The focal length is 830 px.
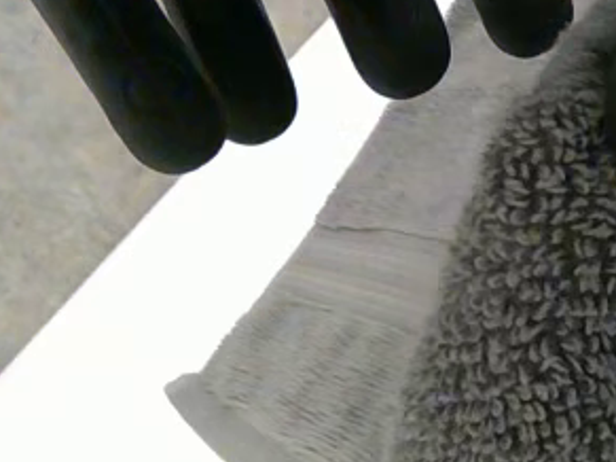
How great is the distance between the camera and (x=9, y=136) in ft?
2.13

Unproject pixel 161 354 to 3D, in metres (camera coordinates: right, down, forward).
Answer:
(-0.078, 0.067, 0.476)

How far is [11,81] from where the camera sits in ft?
2.10

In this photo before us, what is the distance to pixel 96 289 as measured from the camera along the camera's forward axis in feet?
2.14

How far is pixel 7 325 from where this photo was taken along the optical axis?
681 mm

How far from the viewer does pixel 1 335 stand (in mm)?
682

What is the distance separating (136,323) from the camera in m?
0.54

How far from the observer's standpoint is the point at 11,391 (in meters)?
0.64

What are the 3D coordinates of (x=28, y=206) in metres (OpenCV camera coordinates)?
(-0.211, -0.020, 0.664)

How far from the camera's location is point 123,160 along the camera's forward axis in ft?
2.22

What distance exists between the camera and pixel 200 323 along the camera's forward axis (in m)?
0.47

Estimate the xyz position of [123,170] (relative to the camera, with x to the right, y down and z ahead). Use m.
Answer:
(-0.144, -0.049, 0.678)
